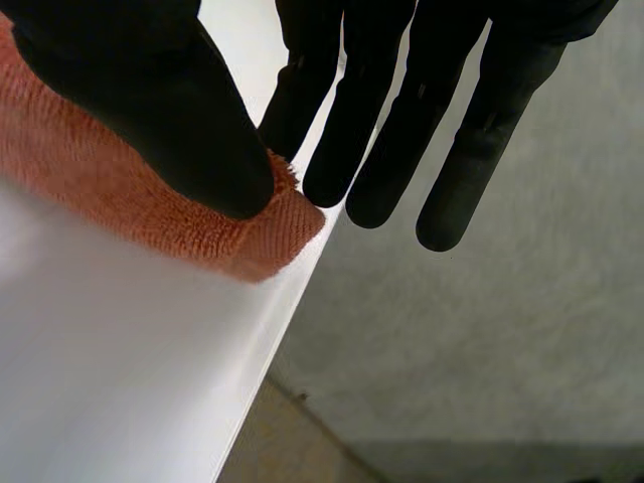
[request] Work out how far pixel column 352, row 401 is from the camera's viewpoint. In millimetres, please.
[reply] 1100
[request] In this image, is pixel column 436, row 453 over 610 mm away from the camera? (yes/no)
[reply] yes
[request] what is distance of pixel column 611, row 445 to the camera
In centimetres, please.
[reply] 93.2
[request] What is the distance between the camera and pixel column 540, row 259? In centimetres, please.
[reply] 73.7
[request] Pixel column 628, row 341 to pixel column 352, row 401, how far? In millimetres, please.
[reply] 660
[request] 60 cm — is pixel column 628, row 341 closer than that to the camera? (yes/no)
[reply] no
